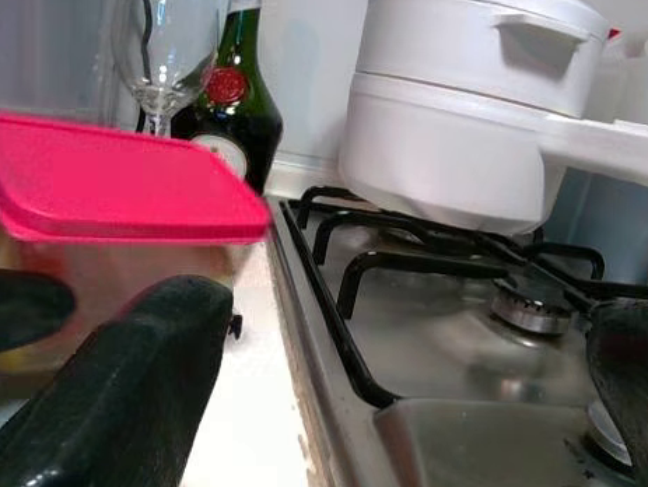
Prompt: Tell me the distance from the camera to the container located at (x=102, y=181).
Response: approx. 7.6 inches

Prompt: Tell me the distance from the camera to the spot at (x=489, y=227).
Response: approx. 16.3 inches

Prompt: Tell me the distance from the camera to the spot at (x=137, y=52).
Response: approx. 17.5 inches

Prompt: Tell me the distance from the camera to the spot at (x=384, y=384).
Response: approx. 9.1 inches

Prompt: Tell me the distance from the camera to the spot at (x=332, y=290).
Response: approx. 13.2 inches

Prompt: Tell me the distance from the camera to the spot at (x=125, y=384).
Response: approx. 2.5 inches

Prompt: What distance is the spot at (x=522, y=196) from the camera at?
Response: approx. 15.8 inches

